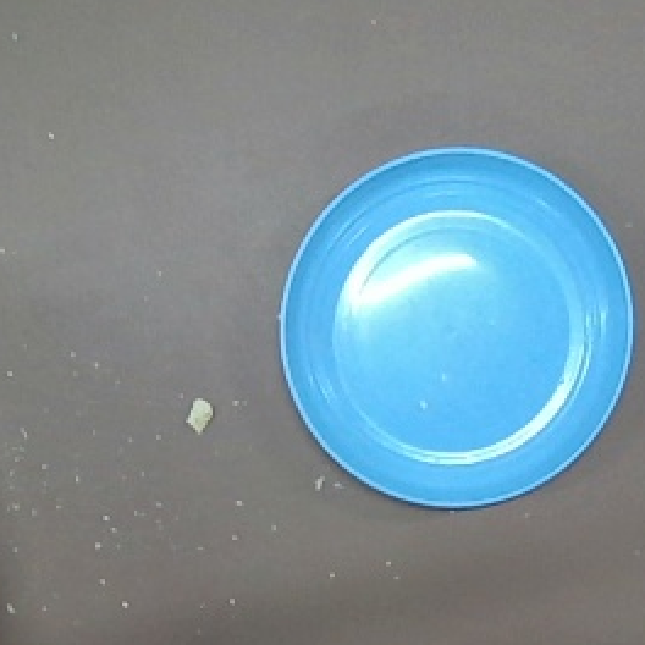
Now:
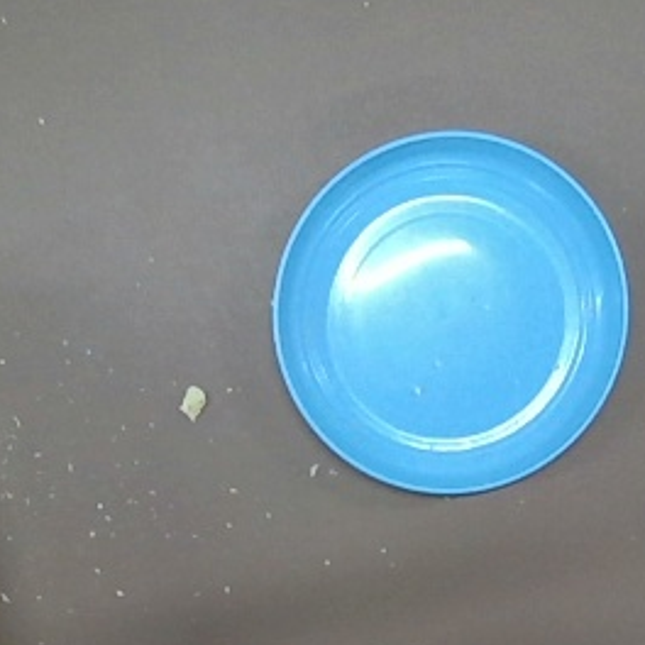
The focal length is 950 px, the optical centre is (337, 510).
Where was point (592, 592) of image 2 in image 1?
[596, 606]
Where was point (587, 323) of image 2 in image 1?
[592, 338]
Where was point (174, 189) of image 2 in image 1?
[182, 203]
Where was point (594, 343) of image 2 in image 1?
[599, 357]
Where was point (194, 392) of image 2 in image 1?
[200, 404]
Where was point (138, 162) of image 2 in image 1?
[146, 177]
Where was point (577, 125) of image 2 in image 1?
[583, 142]
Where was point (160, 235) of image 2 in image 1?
[167, 249]
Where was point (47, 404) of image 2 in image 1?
[54, 416]
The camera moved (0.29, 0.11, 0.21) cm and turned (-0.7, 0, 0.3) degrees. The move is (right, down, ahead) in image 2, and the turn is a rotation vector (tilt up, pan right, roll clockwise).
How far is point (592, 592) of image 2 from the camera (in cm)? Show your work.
Match in image 1: (596, 606)
Lens distortion: small
Corrected for the turn = (596, 606) rotated by (0.7, 0, -0.3) degrees = (596, 593)
Disparity in x = 596 − 592 = 4 px, too small to triangulate
Depth ≈ 57.5 cm
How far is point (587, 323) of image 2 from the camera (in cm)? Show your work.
Match in image 1: (592, 338)
Lens distortion: small
Corrected for the turn = (592, 338) rotated by (0.7, 0, -0.3) degrees = (592, 325)
Disparity in x = 592 − 587 = 5 px, too small to triangulate
Depth ≈ 53.6 cm
